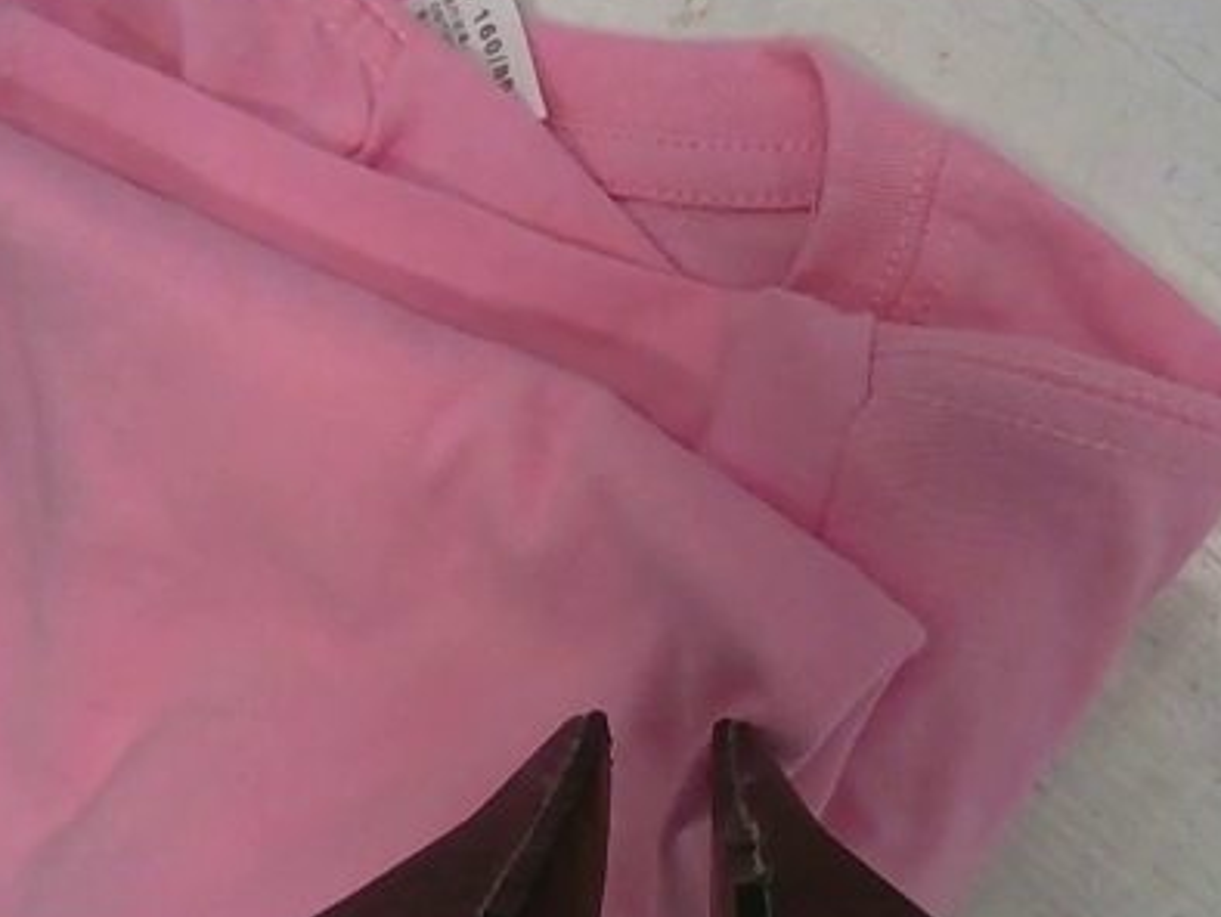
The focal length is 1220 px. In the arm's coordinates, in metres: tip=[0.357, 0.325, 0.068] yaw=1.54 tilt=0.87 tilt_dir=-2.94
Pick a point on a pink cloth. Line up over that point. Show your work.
Pink cloth: at (323, 425)
Where the gripper would land: (690, 734)
Error right in the picture ≈ -0.055 m
Error up in the picture ≈ 0.042 m
Picture right, in the arm's axes = (cos(yaw), sin(yaw)) = (cos(1.54), sin(1.54)) = (0.031, 1.000)
Picture up, in the arm's axes = (-sin(yaw), cos(yaw)) = (-1.000, 0.031)
Move = error right × picture right + error up × picture up = -0.055 × (0.031, 1.000) + 0.042 × (-1.000, 0.031) = (-0.044, -0.054) m
New position = tip + move = (0.357, 0.325) + (-0.044, -0.054) = (0.313, 0.271) m
Length of the move = √((-0.044)² + (-0.054)²) = 0.070 m
Lined up already (within 0.02 m)? 0.070 ≥ 0.02, so no
